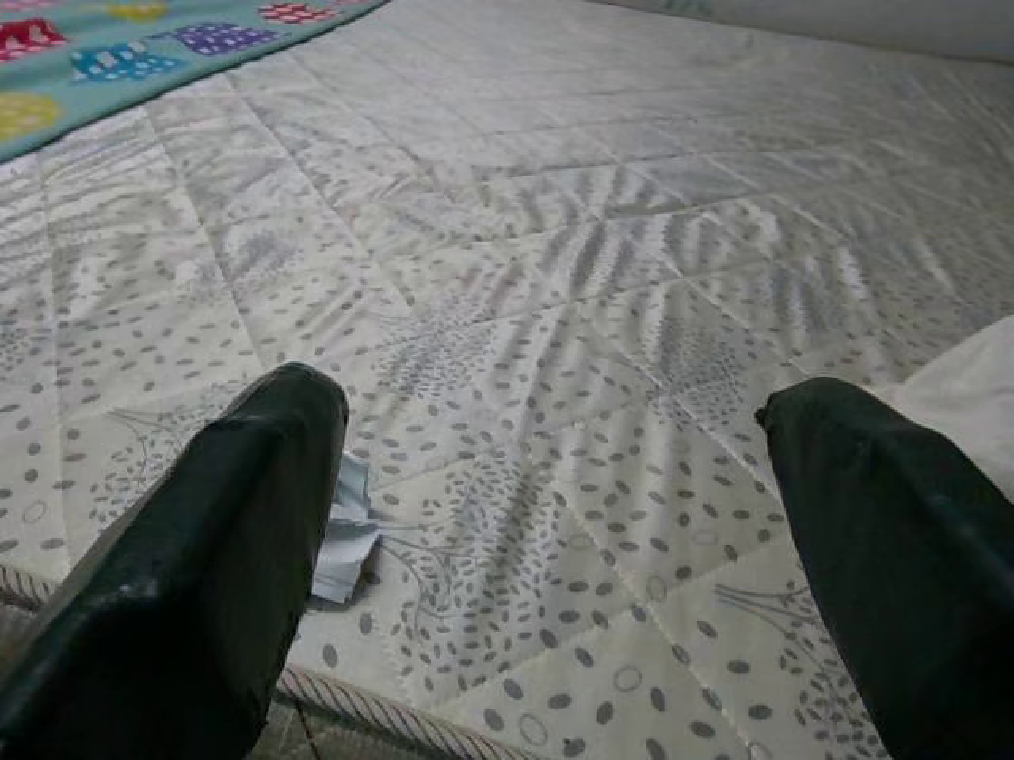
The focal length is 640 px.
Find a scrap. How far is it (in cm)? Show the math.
Position in the image: (341, 537)
Edge pixels: (336, 602), (367, 470)
Span in pixels = √((367 − 336)² + (602 − 470)²) = 136 px
Physical span ≈ 5.8 cm
Distance = focal length × physical span / span in pixels = 640 × 5.8 / 136 = 27.3 cm
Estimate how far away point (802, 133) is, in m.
0.77
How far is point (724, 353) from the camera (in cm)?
41.4
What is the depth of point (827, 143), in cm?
75.7
